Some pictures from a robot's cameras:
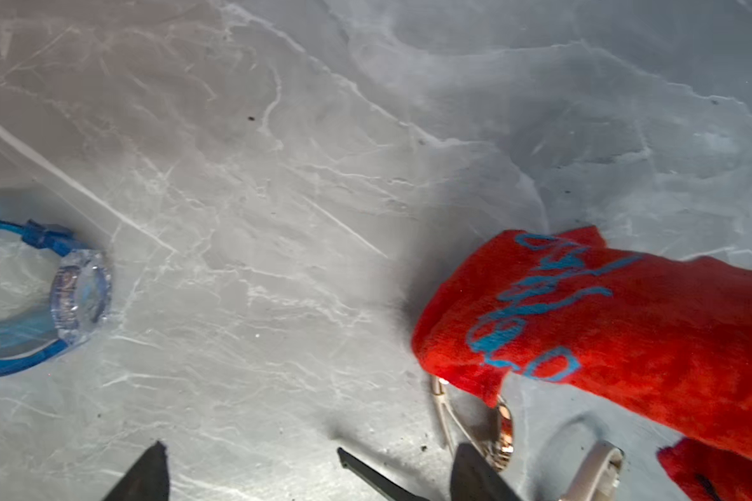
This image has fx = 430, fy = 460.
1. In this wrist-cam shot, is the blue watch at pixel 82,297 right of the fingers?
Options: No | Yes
No
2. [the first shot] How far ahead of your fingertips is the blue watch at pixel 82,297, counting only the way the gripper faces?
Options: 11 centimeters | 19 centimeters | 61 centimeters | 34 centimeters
11 centimeters
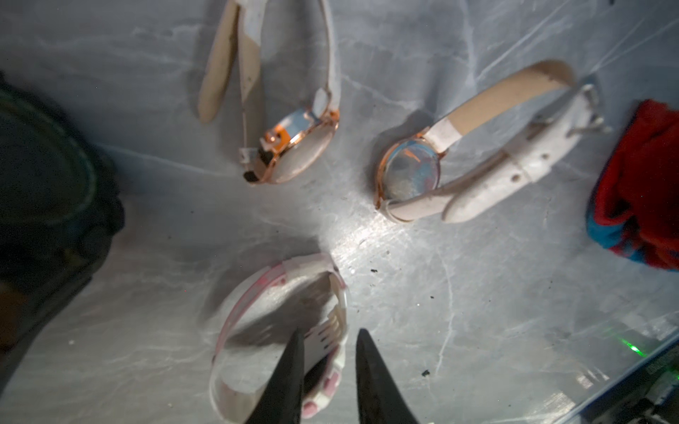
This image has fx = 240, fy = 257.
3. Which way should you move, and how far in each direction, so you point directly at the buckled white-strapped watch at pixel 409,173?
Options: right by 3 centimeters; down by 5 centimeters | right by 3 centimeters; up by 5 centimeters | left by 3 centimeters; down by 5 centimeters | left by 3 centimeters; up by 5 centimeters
right by 3 centimeters; up by 5 centimeters
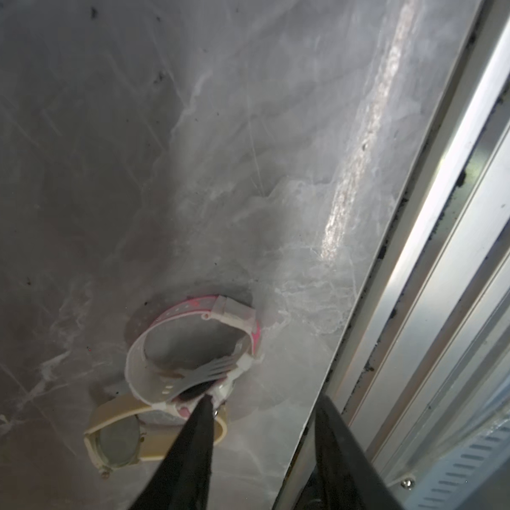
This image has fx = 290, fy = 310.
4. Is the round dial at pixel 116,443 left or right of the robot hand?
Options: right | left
left
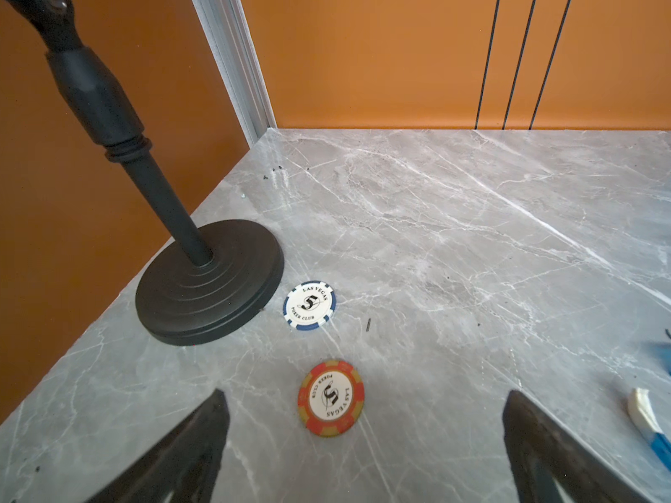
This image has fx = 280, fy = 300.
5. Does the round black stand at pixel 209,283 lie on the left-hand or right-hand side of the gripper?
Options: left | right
left
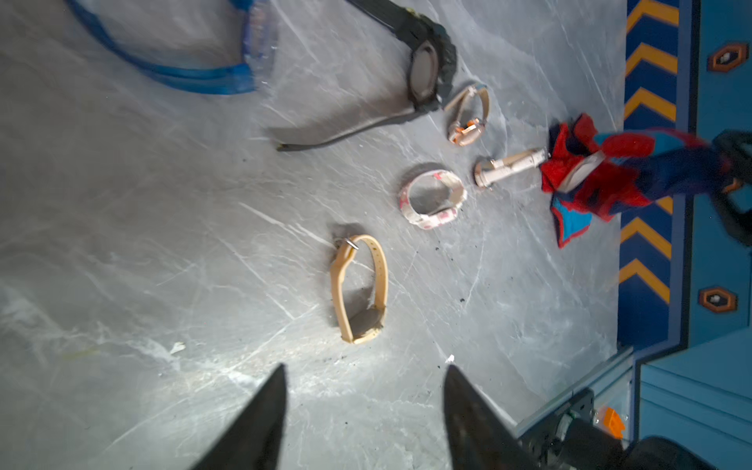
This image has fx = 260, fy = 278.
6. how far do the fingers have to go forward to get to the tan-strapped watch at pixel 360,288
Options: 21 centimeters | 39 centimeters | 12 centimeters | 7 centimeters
12 centimeters
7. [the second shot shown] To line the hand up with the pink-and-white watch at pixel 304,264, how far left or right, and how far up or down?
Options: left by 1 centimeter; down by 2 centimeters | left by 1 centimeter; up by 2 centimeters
left by 1 centimeter; up by 2 centimeters
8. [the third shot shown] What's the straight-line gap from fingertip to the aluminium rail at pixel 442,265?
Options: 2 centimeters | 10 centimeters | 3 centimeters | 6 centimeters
10 centimeters
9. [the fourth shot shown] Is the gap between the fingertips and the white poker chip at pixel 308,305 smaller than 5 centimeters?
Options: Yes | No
No
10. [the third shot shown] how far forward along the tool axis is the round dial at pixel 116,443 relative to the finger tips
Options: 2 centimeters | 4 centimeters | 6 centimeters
4 centimeters
